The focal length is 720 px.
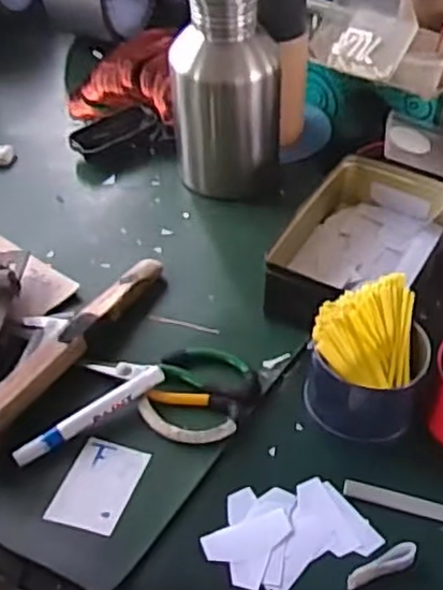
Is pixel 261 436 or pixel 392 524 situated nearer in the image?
pixel 392 524

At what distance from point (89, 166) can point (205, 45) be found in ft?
0.733

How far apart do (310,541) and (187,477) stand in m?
0.114

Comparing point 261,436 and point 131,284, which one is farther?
point 131,284

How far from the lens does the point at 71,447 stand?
24.02 inches

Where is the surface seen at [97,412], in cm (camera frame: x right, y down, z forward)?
(-10.8, 10.3, 62.4)

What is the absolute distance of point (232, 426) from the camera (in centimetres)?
61.4

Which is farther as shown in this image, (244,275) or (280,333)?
(244,275)

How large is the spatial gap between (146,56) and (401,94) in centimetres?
36.3

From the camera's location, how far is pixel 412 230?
78.8 centimetres

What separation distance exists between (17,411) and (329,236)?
15.04 inches

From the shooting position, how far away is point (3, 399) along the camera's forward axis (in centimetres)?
62.4

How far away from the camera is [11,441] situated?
61.8 centimetres

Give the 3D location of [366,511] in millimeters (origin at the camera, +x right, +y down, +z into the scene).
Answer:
(117, 175, 562)

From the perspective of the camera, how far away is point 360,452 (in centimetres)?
61.2

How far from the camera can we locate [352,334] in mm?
603

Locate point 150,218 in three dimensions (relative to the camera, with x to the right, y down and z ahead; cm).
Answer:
(-8.2, -8.7, 85.7)

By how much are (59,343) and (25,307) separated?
81 mm

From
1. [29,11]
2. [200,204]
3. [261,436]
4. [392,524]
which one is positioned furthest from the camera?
[29,11]

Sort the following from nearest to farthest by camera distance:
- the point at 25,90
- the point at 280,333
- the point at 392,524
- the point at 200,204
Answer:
1. the point at 392,524
2. the point at 280,333
3. the point at 200,204
4. the point at 25,90

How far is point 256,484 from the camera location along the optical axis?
0.581 metres

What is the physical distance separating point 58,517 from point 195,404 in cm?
15.3

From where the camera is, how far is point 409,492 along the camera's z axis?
578mm
